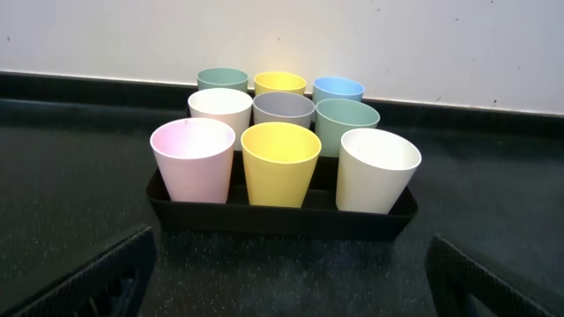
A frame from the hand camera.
Q1. If a divider were set up midway between the pink cup located at <192, 142> and the green cup located at <345, 114>, which compartment would the pink cup located at <192, 142> end up in, from the camera's view: right or left?
A1. Left.

Q2. If the pink cup located at <192, 142> were shoved straight toward the green cup located at <345, 114>, which way would it slide in the camera's view, right or left?
A2. Right.

